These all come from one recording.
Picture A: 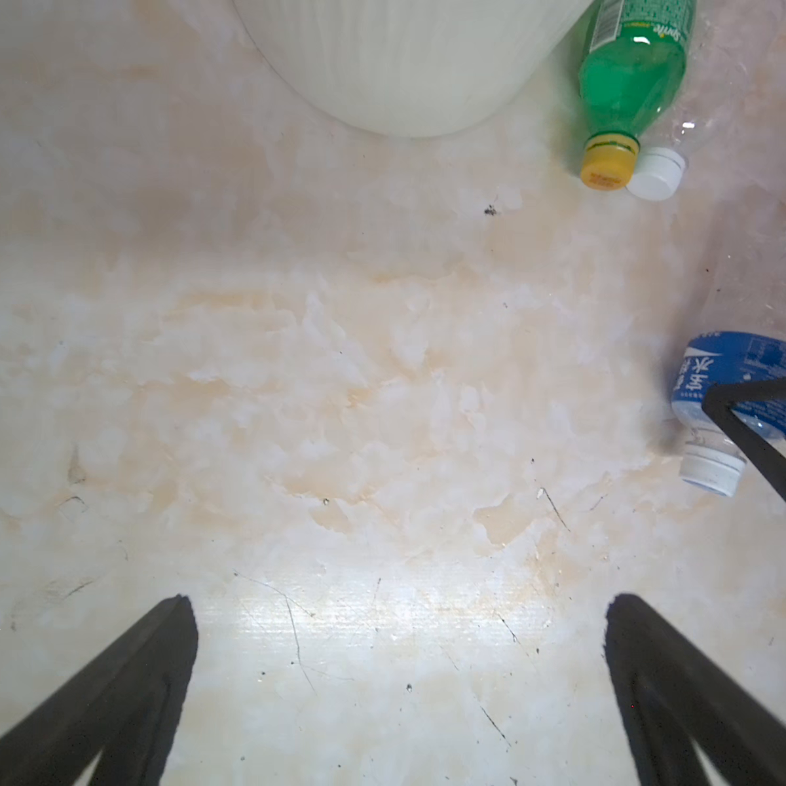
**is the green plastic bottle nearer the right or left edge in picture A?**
right

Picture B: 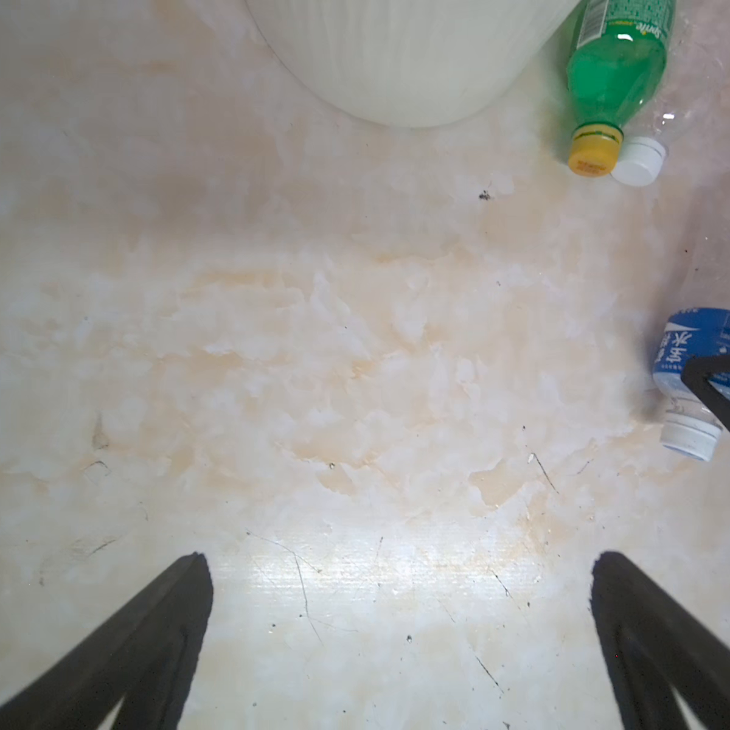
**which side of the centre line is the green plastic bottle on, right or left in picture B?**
right

